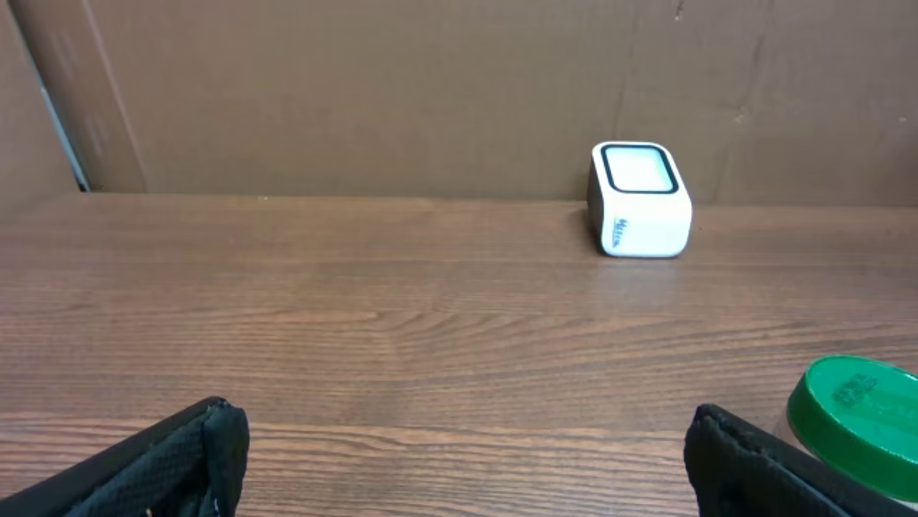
Cropping in from just one edge, from which edge, top or bottom, would the ridged green plastic lid survive longer than the white barcode scanner?
top
Would a small pan to the left move the ridged green plastic lid closer to the edge of the picture?
yes
Raising the minimum range of a depth filter until one of the white barcode scanner or the ridged green plastic lid is dropped, which goes first?
the ridged green plastic lid
If the gripper and the white barcode scanner were listed in the camera's left-to-right order, would the white barcode scanner come first?
no
Suppose a fan blew on the white barcode scanner from the side that faces the centre of the picture. Which way would it get pushed, left or right?
right
